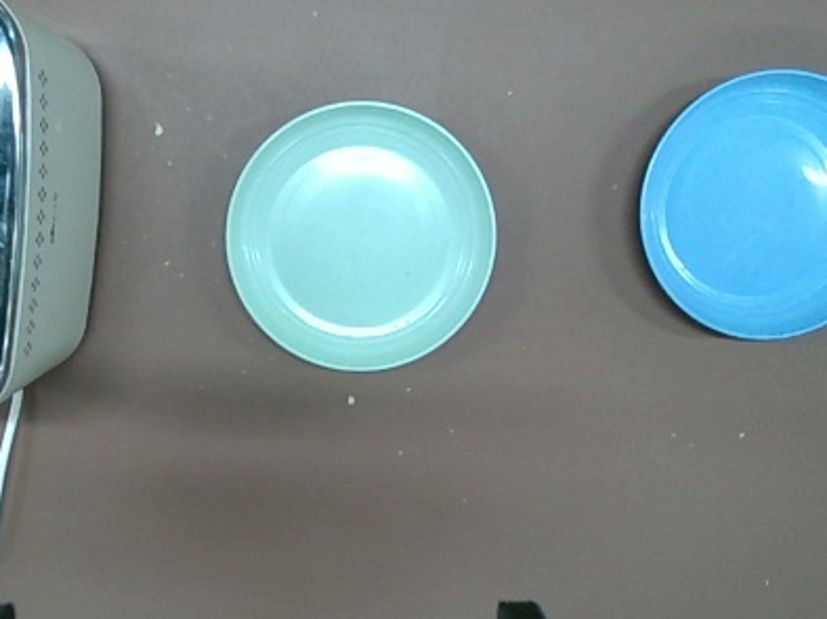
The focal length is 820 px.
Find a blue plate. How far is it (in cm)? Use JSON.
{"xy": [775, 202], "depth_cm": 61.2}
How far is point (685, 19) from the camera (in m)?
0.603
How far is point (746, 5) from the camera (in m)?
0.602
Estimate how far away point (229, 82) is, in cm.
61.2
